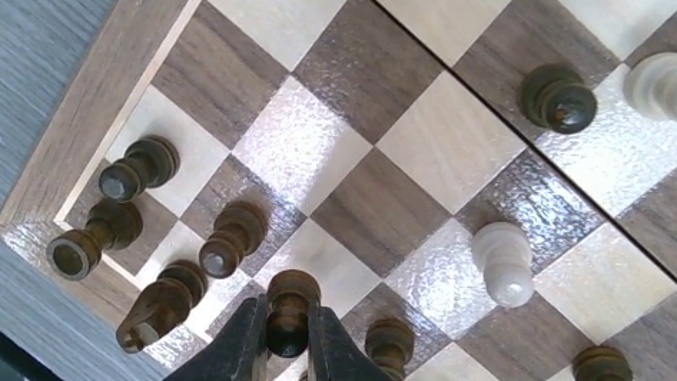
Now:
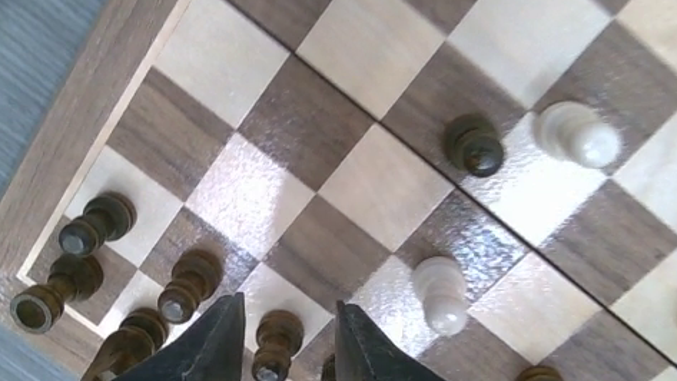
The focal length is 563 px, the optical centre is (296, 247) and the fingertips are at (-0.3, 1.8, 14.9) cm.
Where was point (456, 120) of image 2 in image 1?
[537, 70]
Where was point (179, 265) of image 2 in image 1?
[222, 217]
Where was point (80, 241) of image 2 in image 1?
[121, 185]
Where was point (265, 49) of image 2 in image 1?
out of view
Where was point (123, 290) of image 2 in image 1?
[163, 240]
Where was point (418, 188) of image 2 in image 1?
[487, 145]
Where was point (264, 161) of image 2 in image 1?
[319, 108]
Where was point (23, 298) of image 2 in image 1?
[60, 243]
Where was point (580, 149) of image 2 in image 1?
out of view
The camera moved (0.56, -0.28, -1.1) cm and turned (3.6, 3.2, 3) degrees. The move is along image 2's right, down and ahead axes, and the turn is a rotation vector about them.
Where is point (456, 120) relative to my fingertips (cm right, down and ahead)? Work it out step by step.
In image 1: (537, 70)
Lens distortion: small
With the camera's turn undone = (537, 70) rotated by (-3.6, -3.2, -3) degrees = (489, 100)
Parallax in x = 489 − 456 = 33 px
Pixels from centre = 489 − 296 = 193 px
Depth = (focal length × move right − pixels from centre × move ahead) ÷ parallax = (563 × 0.56 − 193 × (-1.1)) ÷ 33 = (315.28 − (-212.3)) ÷ 33 = 527.58 ÷ 33 = 16.0 cm
Right of the camera = (x − centre x) × depth ÷ focal length = (456 − 296) × 16.0 ÷ 563 = 4.5 cm
Down from the camera = (y − centre y) × depth ÷ focal length = (120 − 247) × 16.0 ÷ 563 = -3.6 cm
From the fingertips = (right, down, depth) − fingertips = (4.5, -3.6, 16.0) − (-0.3, 1.8, 14.9) = (4.8, -5.4, 1.1) cm
Between the fingers? no
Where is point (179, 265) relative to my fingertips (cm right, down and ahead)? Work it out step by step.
In image 1: (222, 217)
Lens distortion: small, but the parallax is too slight for a reliable depth
Depth by eye ≈ 18.0 cm
Right of the camera = (x − centre x) × depth ÷ focal length = (179 − 296) × 18.0 ÷ 563 = -3.7 cm
Down from the camera = (y − centre y) × depth ÷ focal length = (265 − 247) × 18.0 ÷ 563 = 0.6 cm
From the fingertips = (right, down, depth) − fingertips = (-3.7, 0.6, 18.0) − (-0.3, 1.8, 14.9) = (-3.4, -1.2, 3.1) cm
Between the fingers? no
